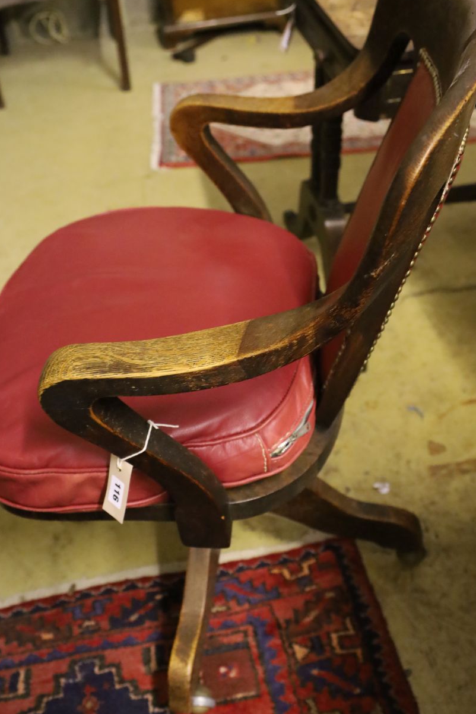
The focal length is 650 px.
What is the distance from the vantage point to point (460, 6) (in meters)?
0.68

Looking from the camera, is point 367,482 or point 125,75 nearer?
point 367,482

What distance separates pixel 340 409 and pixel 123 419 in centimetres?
32

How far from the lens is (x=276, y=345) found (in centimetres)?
64

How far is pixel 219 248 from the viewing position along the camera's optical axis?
3.33 feet

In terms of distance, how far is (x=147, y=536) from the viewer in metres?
1.25

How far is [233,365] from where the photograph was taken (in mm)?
640

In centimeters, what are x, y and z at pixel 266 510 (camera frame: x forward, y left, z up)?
(86, -4, -20)

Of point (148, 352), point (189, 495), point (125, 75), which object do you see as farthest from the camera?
point (125, 75)

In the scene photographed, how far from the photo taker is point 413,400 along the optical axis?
4.83 ft

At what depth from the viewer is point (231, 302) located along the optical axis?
91 centimetres

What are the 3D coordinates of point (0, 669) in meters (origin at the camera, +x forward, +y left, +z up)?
(1.08, 0.39, -0.51)

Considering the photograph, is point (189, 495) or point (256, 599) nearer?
point (189, 495)

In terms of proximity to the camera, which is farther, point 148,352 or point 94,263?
point 94,263

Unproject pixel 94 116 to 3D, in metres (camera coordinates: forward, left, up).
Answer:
(2.60, 0.58, 0.97)

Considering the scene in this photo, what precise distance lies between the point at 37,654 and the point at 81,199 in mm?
1486

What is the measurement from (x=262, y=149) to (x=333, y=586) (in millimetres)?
1623

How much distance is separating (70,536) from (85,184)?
1.37 meters

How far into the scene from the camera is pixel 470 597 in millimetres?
1143

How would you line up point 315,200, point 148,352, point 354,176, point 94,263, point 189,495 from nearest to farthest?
point 148,352
point 189,495
point 94,263
point 315,200
point 354,176

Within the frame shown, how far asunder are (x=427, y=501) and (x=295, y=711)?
1.53 ft

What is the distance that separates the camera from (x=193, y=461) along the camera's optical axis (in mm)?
753

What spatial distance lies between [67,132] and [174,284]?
1837mm
